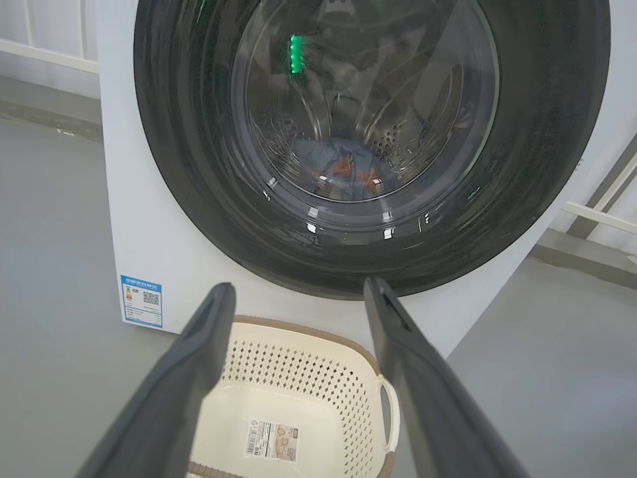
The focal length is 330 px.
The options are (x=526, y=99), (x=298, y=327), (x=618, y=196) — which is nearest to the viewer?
(x=526, y=99)

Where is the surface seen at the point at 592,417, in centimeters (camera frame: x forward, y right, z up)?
(69.8, 58.9, -38.5)

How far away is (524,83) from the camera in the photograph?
31.2 cm

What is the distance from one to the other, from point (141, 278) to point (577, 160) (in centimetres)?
58.7

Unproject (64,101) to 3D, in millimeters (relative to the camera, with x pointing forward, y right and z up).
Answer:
(1038, -869, 468)

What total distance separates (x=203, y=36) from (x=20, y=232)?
2.207 ft

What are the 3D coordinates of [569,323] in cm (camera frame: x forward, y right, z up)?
(97.4, 74.3, -25.1)

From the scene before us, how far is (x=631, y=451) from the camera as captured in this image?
656mm

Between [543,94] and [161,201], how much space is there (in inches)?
17.57

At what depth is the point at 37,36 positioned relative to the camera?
961 millimetres

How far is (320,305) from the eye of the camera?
51.5 centimetres

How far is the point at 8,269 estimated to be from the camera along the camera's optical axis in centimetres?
58.8

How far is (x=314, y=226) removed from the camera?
43.4cm

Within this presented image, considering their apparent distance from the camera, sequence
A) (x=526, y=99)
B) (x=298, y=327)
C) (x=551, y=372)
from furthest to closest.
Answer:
1. (x=551, y=372)
2. (x=298, y=327)
3. (x=526, y=99)

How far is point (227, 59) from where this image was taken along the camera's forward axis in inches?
12.91

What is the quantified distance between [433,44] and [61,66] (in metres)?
1.284

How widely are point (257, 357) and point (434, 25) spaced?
513mm

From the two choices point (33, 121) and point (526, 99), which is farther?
point (33, 121)

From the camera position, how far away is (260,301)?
512 millimetres

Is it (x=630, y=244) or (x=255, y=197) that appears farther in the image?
(x=630, y=244)

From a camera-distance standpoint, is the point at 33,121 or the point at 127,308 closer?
the point at 127,308

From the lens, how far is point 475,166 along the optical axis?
0.379m

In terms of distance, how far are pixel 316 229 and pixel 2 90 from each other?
4.178 feet
